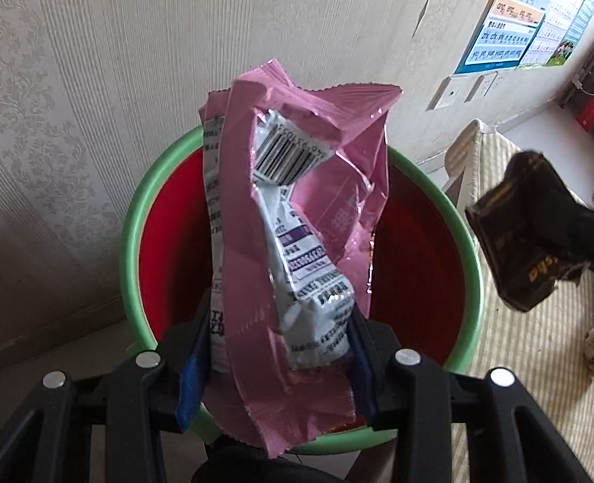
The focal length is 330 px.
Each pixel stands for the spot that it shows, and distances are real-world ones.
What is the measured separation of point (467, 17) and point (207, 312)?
0.581 metres

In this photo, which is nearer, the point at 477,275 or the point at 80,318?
the point at 477,275

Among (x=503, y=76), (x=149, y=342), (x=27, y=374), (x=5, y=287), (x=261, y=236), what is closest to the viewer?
(x=261, y=236)

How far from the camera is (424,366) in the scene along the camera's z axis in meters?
0.077

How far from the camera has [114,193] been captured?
0.331 meters

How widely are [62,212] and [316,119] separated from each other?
34.1cm

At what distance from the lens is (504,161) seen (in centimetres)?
33.4

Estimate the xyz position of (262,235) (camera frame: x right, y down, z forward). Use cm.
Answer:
(-0.9, -0.2, 8.2)

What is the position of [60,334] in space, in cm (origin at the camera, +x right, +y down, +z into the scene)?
(-46.0, 19.7, 50.6)

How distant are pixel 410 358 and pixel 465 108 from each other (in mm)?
852

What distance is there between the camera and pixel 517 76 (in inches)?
29.80

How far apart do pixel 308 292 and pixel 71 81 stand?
25.6 cm

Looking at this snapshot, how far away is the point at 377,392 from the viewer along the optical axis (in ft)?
0.237

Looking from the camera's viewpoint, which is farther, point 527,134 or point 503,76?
point 527,134

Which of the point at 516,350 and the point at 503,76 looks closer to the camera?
the point at 516,350

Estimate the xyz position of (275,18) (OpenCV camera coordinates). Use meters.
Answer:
(-0.018, -0.208, 0.256)

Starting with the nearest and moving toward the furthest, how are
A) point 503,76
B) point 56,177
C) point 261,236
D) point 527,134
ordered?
point 261,236, point 56,177, point 503,76, point 527,134

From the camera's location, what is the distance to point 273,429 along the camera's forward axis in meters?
0.092

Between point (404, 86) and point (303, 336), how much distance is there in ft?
1.706

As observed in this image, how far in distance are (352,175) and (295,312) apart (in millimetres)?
58

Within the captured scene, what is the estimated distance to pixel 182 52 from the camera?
0.237m

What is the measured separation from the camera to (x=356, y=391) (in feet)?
0.282

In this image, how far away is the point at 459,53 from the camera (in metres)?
0.480
